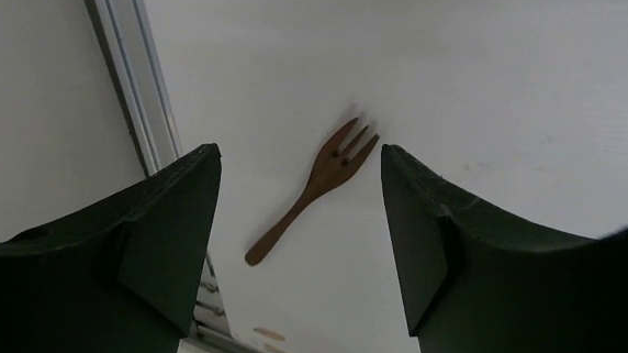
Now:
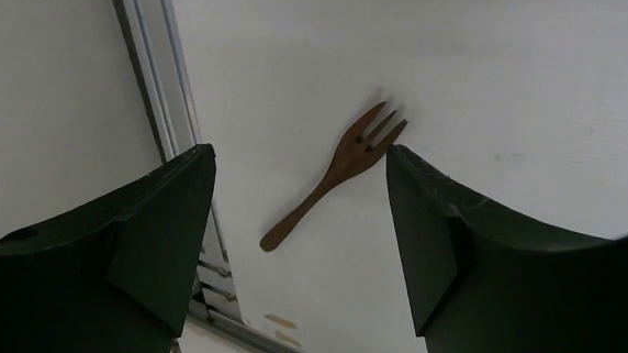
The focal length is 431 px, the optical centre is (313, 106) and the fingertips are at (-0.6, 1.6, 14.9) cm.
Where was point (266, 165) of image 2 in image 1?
[247, 180]
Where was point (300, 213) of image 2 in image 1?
[282, 227]
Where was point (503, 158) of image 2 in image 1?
[471, 168]
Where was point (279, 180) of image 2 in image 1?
[261, 194]
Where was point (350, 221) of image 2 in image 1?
[331, 233]
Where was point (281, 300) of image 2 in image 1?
[269, 313]
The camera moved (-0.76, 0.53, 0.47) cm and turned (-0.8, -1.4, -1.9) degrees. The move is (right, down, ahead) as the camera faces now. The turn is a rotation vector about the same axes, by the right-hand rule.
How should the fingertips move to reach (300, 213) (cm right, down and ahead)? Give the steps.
In image 1: (282, 227)
Lens distortion: small
Corrected for the turn = (282, 227) rotated by (0.8, 1.4, 1.9) degrees = (289, 219)
Disparity in x = 289 - 300 = -11 px
Pixels from centre = 289 - 313 = -24 px
Depth = (focal length * move right - pixels from centre * move ahead) / disparity = (431 * (-0.76) - (-24) * 0.47) / (-11) = (-327.56 - (-11.28)) / (-11) = -316.28 / (-11) = 28.8 cm
Right of the camera = (x - centre x) * depth / focal length = (300 - 313) * 28.8 / 431 = -0.9 cm
Down from the camera = (y - centre y) * depth / focal length = (213 - 106) * 28.8 / 431 = 7.1 cm
Offset = (right, down, depth) - fingertips = (-0.9, 7.1, 28.8) - (-0.6, 1.6, 14.9) = (-0.3, 5.5, 13.9) cm
Between the fingers? no
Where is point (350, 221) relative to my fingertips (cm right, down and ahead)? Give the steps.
In image 1: (331, 233)
Lens distortion: small
Corrected for the turn = (331, 233) rotated by (0.8, 1.4, 1.9) degrees = (337, 227)
Disparity in x = 337 - 350 = -13 px
Pixels from centre = 337 - 313 = 24 px
Depth = (focal length * move right - pixels from centre * move ahead) / disparity = (431 * (-0.76) - 24 * 0.47) / (-13) = (-327.56 - 11.28) / (-13) = -338.84 / (-13) = 26.1 cm
Right of the camera = (x - centre x) * depth / focal length = (350 - 313) * 26.1 / 431 = 2.2 cm
Down from the camera = (y - centre y) * depth / focal length = (221 - 106) * 26.1 / 431 = 7.0 cm
Offset = (right, down, depth) - fingertips = (2.2, 7.0, 26.1) - (-0.6, 1.6, 14.9) = (2.8, 5.4, 11.2) cm
Between the fingers? no
